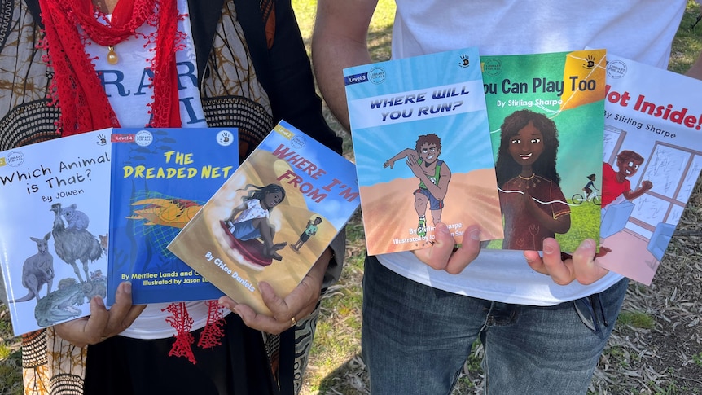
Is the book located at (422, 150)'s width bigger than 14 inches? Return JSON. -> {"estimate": false}
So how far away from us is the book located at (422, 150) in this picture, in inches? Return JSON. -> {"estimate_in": 33.9}
